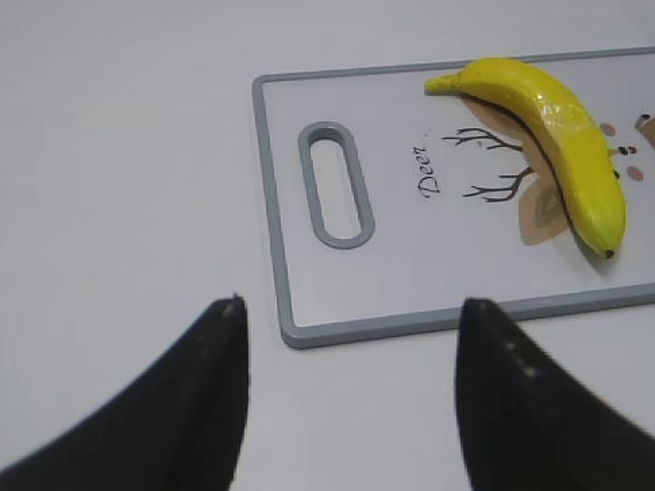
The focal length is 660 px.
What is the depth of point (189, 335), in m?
0.101
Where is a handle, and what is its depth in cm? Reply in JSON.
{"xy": [319, 131], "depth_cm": 47.6}
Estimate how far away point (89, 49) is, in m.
0.533
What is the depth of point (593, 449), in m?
0.073
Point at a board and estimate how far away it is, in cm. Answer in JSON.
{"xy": [451, 192], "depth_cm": 44.2}
